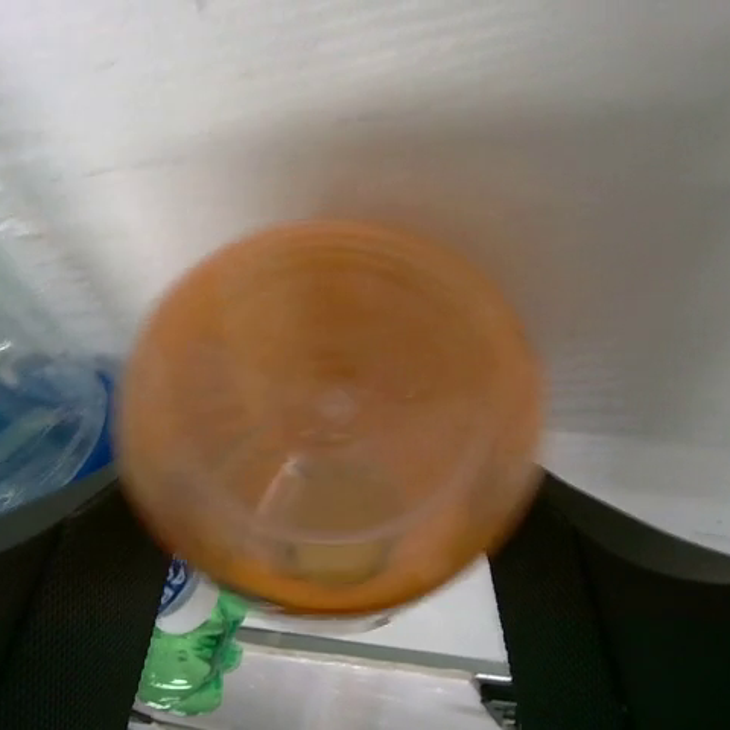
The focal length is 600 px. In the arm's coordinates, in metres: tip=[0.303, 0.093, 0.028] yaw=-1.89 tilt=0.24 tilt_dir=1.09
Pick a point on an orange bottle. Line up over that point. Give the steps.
Orange bottle: pixel (327, 411)
Spot straight below the gripper: (349, 390)
Gap right in the image ≈ 0.001 m
Gap up in the image ≈ 0.022 m (measured parallel to the ground, though from here the point appears below the landing spot)
Image right, in the arm's axes = (cos(yaw), sin(yaw)) = (cos(-1.89), sin(-1.89)) = (-0.314, -0.949)
Image up, in the arm's axes = (-sin(yaw), cos(yaw)) = (0.949, -0.314)
Move = gap right * image right + gap up * image up = 0.001 * (-0.314, -0.949) + 0.022 * (0.949, -0.314) = (0.021, -0.008) m
Goal = tip + move = (0.303, 0.093) + (0.021, -0.008) = (0.324, 0.085) m
Length of the move = sqrt(0.021^2 + (-0.008)^2) = 0.022 m
Lined up already (within 0.02 m)? 0.022 >= 0.02, so no
